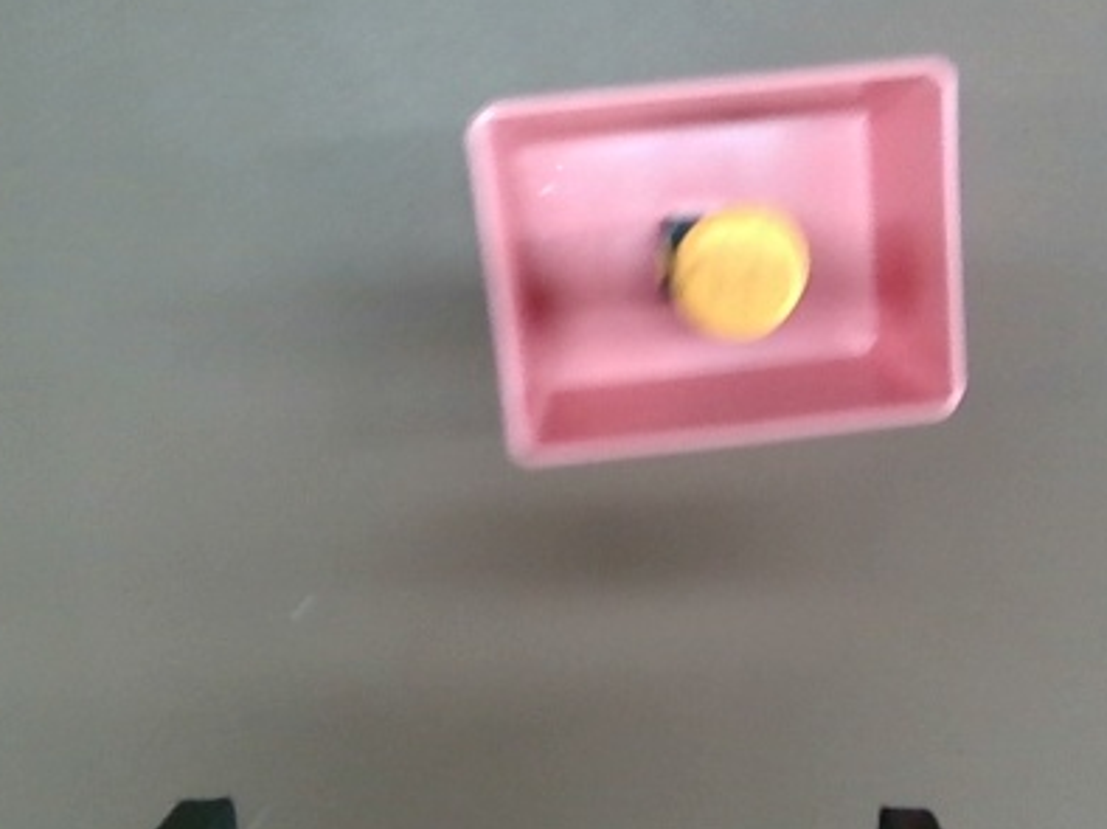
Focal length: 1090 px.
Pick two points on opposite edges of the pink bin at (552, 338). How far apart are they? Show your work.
Actual size ≈ 14.6 cm
Edges: (486, 287), (959, 239)
Apparent size = √((959 - 486)² + (287 - 239)²) = 475 px
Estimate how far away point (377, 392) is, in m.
0.408
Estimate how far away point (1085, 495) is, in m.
0.436
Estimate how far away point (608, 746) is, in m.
0.450
